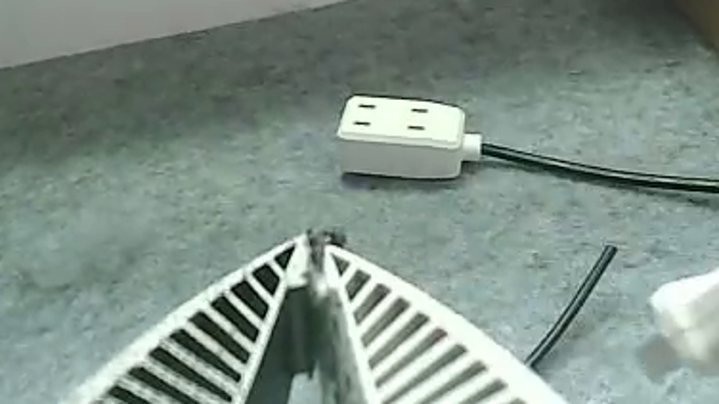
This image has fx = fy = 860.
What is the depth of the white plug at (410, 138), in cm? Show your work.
True size: about 5.6 cm
Endpoints: (337, 132), (478, 145)
Size in pixels = sqrt((478 - 337)^2 + (145 - 132)^2) = 142 px
Distance from the camera = focal length * true size / size in pixels = 860 * 5.6 / 142 = 33.9 cm
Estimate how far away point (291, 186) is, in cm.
35.2
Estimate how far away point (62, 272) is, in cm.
32.8
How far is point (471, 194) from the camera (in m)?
0.33
